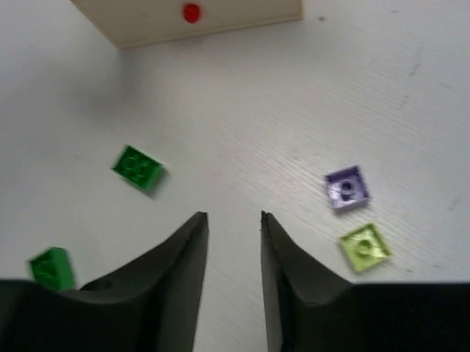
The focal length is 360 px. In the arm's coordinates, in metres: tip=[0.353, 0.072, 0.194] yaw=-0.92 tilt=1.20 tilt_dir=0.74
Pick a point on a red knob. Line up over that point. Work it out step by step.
Red knob: pixel (192, 11)
Where the gripper would land: (285, 259)
Error right in the image ≈ -0.086 m
Error up in the image ≈ 0.248 m
Image right, in the arm's axes = (cos(yaw), sin(yaw)) = (cos(-0.92), sin(-0.92)) = (0.606, -0.796)
Image up, in the arm's axes = (-sin(yaw), cos(yaw)) = (0.796, 0.606)
Move = error right · image right + error up · image up = -0.086 · (0.606, -0.796) + 0.248 · (0.796, 0.606) = (0.145, 0.219) m
Goal = tip + move = (0.353, 0.072) + (0.145, 0.219) = (0.498, 0.291) m
Distance to move = √(0.145² + 0.219²) = 0.263 m
Already lined up (within 0.02 m)? 0.263 ≥ 0.02, so no
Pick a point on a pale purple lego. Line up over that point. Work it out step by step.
Pale purple lego: pixel (347, 186)
Where the gripper would land: (285, 259)
Error right in the image ≈ 0.056 m
Error up in the image ≈ 0.059 m
Image right, in the arm's axes = (cos(yaw), sin(yaw)) = (cos(-0.92), sin(-0.92)) = (0.606, -0.796)
Image up, in the arm's axes = (-sin(yaw), cos(yaw)) = (0.796, 0.606)
Move = error right · image right + error up · image up = 0.056 · (0.606, -0.796) + 0.059 · (0.796, 0.606) = (0.081, -0.009) m
Goal = tip + move = (0.353, 0.072) + (0.081, -0.009) = (0.434, 0.063) m
Distance to move = √(0.081² + (-0.009)²) = 0.081 m
Already lined up (within 0.02 m)? 0.081 ≥ 0.02, so no
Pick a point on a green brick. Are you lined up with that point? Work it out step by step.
Green brick: pixel (135, 166)
Where the gripper would land: (285, 259)
Error right in the image ≈ -0.149 m
Error up in the image ≈ 0.092 m
Image right, in the arm's axes = (cos(yaw), sin(yaw)) = (cos(-0.92), sin(-0.92)) = (0.606, -0.796)
Image up, in the arm's axes = (-sin(yaw), cos(yaw)) = (0.796, 0.606)
Move = error right · image right + error up · image up = -0.149 · (0.606, -0.796) + 0.092 · (0.796, 0.606) = (-0.017, 0.174) m
Goal = tip + move = (0.353, 0.072) + (-0.017, 0.174) = (0.336, 0.246) m
Distance to move = √((-0.017)² + 0.174²) = 0.175 m
Lined up (within 0.02 m)? 0.175 ≥ 0.02, so no
